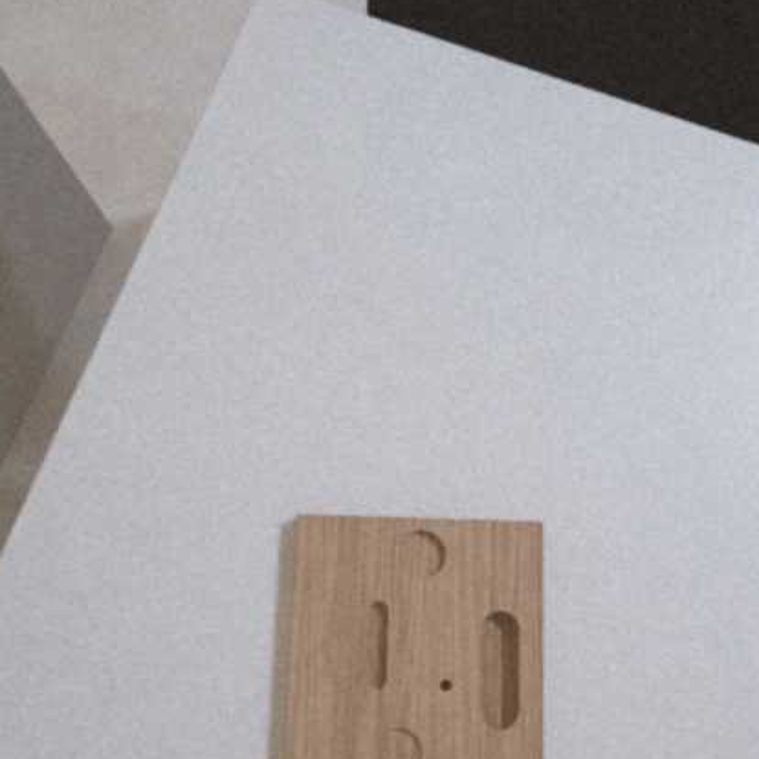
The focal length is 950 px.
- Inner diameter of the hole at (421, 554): 1 inch
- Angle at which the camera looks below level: 75 deg
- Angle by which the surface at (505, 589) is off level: 0 deg
